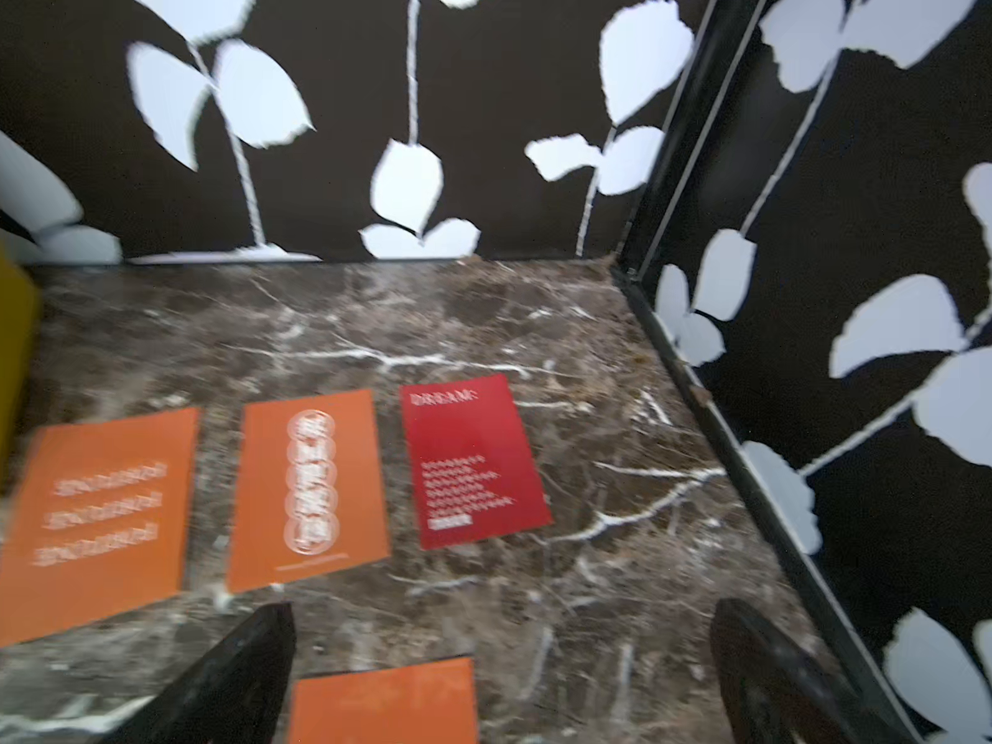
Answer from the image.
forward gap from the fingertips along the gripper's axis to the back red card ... 8.6 inches
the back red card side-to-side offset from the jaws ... 0.8 inches to the left
